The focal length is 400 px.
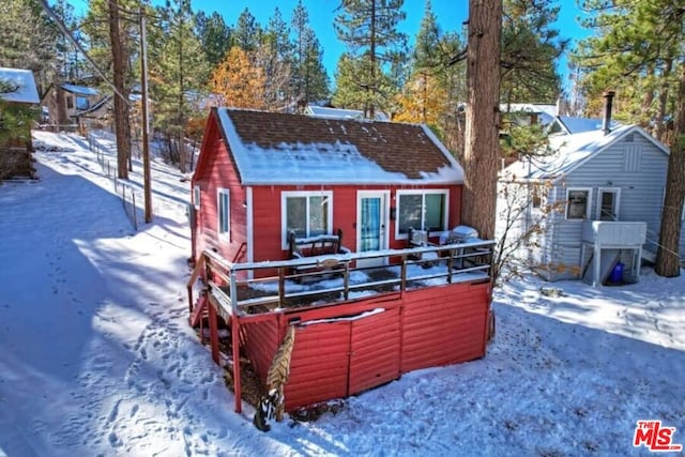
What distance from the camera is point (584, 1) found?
13.4 meters

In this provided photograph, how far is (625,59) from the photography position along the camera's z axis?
11.5 metres

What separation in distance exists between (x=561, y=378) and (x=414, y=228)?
14.4ft

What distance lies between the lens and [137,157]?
2772 centimetres

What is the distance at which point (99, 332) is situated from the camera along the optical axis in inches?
298

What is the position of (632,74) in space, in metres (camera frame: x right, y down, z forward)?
(8.91, -4.74, 12.34)

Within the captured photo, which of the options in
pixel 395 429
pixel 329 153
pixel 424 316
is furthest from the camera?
pixel 329 153

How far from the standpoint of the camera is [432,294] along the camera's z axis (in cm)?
768

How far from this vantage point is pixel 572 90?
39344 millimetres

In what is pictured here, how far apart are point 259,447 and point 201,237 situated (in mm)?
6734

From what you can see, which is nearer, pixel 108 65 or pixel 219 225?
pixel 219 225

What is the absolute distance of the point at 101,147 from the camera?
27453mm

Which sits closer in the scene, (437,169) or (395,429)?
(395,429)

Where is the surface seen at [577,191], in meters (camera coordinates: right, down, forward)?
(8.50, -1.36, 14.52)

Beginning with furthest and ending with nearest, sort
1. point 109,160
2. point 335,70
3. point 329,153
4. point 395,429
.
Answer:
point 335,70 → point 109,160 → point 329,153 → point 395,429

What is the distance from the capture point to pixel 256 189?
7.66 metres

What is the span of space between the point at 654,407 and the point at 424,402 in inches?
175

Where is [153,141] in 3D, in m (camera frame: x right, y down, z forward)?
(-15.66, -7.19, 33.25)

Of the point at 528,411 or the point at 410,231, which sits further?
the point at 410,231

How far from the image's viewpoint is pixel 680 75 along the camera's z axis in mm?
13523

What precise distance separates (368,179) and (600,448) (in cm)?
622

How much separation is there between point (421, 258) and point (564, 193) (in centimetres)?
804

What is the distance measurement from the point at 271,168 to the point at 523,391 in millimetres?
6400
